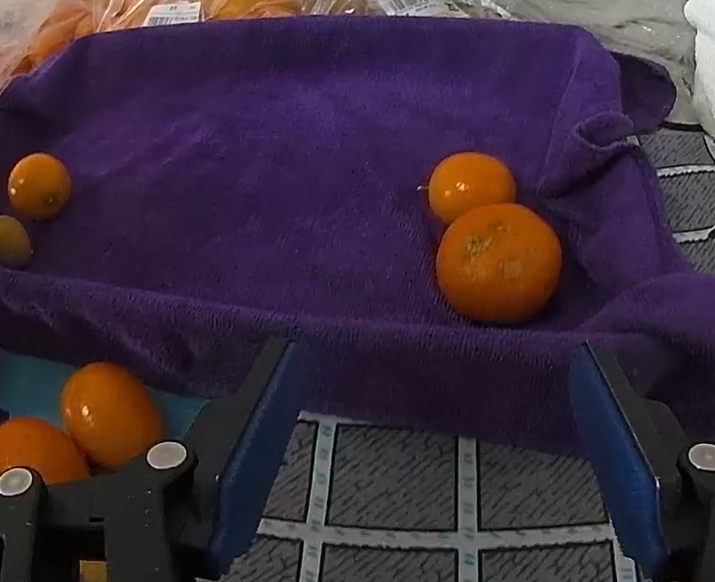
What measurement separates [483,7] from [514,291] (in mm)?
204

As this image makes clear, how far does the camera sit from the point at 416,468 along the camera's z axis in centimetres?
15.5

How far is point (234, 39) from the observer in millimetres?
296

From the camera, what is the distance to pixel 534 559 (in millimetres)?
132

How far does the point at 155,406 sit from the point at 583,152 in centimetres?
16.9

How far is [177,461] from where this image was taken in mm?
79

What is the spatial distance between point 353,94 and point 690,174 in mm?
179

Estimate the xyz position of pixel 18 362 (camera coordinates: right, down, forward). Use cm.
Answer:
(-14.2, 3.4, 19.4)

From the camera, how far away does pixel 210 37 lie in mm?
299

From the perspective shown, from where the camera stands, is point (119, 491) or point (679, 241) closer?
point (119, 491)

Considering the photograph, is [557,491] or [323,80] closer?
[557,491]

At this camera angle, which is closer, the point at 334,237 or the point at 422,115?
the point at 334,237

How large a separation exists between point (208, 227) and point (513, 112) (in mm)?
159

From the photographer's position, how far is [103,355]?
7.07 inches

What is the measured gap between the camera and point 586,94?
0.216m

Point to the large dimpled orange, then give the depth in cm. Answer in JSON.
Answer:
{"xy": [498, 260], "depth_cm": 16.2}

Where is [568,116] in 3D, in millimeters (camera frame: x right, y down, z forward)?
(95, -78, 225)

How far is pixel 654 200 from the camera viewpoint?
0.173 meters
